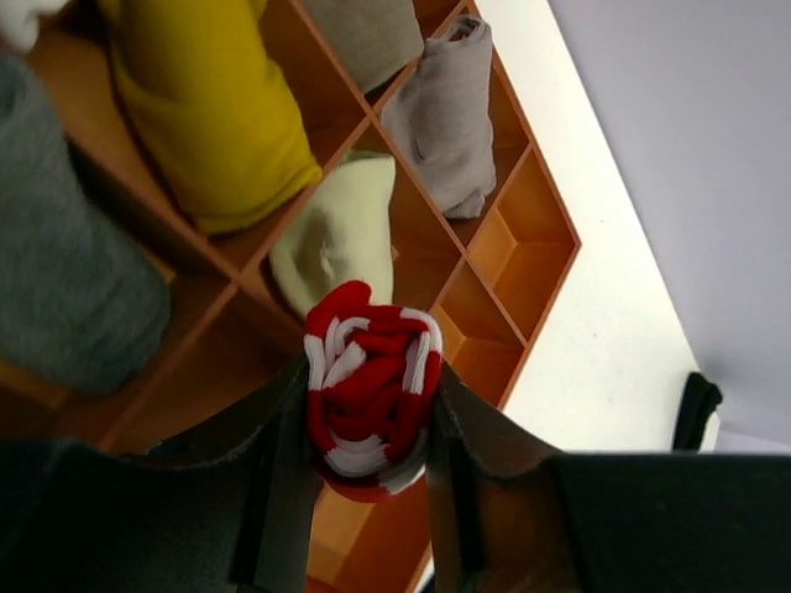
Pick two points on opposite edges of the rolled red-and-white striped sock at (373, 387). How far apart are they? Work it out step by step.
Physical size ≈ 4.7 cm
Endpoints: (373, 304), (373, 502)
Size in the image = 502 - 304 = 198 px
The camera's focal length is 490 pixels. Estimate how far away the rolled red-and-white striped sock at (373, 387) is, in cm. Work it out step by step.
Distance from the camera = focal length · physical size / size in the image = 490 · 4.7 / 198 = 11.6 cm
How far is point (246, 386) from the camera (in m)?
0.209
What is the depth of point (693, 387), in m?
0.691
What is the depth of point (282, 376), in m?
0.115
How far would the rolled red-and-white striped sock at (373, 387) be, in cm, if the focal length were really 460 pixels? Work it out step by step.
Distance from the camera = focal length · physical size / size in the image = 460 · 4.7 / 198 = 10.9 cm
